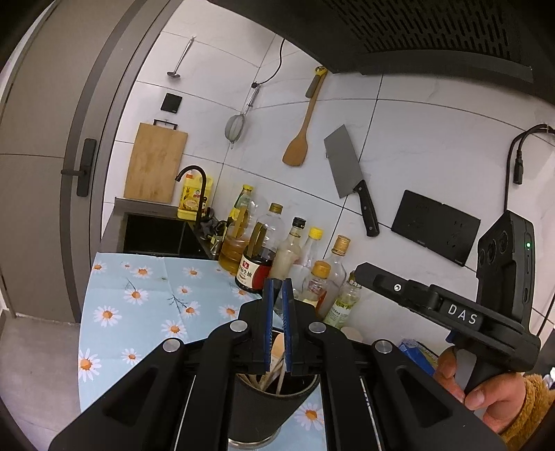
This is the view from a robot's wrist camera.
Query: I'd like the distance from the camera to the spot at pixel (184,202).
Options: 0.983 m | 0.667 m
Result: 0.983 m
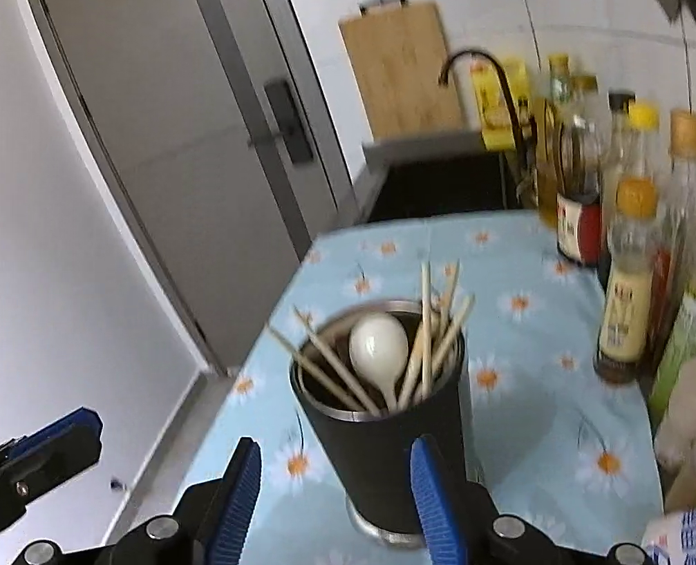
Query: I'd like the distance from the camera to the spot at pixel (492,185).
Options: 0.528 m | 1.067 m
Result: 1.067 m
